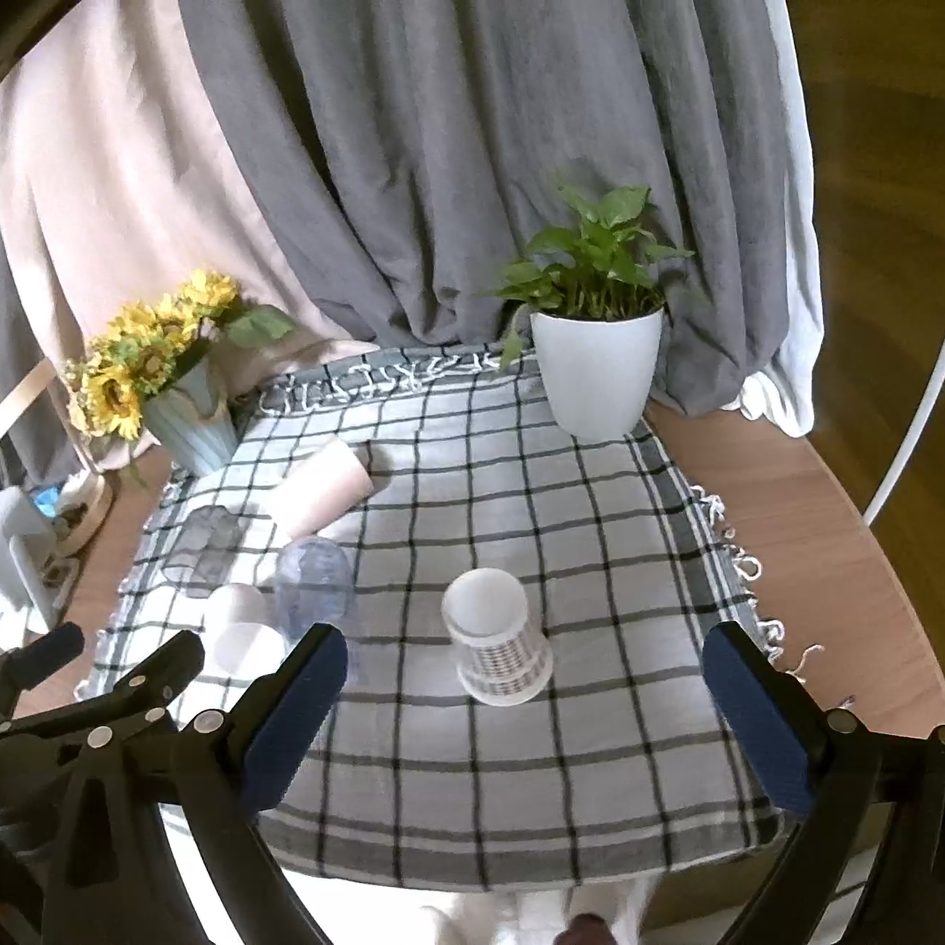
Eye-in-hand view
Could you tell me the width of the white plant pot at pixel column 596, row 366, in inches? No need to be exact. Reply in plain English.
Measured across, the white plant pot at pixel column 596, row 366 comes to 5in.

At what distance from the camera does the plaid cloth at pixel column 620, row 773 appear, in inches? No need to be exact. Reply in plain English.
Looking through the camera, the plaid cloth at pixel column 620, row 773 is about 10in away.

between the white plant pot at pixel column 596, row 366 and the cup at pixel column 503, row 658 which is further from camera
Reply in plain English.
Of the white plant pot at pixel column 596, row 366 and the cup at pixel column 503, row 658, the one sitting further away is the white plant pot.

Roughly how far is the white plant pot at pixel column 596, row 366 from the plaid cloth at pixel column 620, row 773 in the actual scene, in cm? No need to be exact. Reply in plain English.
The real-world distance between the white plant pot at pixel column 596, row 366 and the plaid cloth at pixel column 620, row 773 is approximately 36cm.

